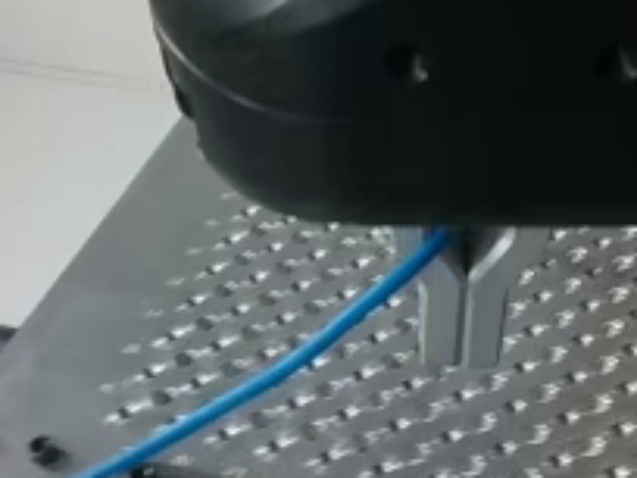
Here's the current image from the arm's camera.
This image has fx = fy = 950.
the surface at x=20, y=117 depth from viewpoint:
172.2 centimeters
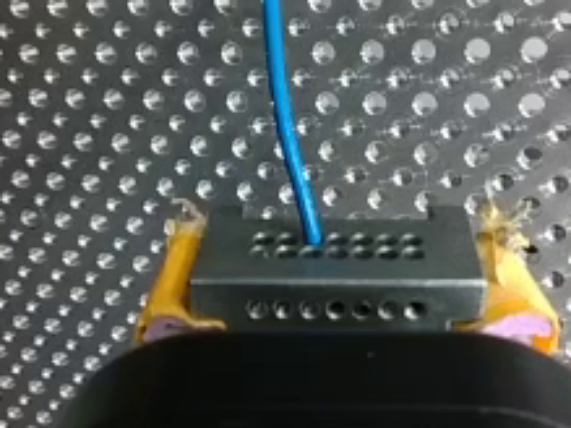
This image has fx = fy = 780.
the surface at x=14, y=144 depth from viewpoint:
38.9 centimeters
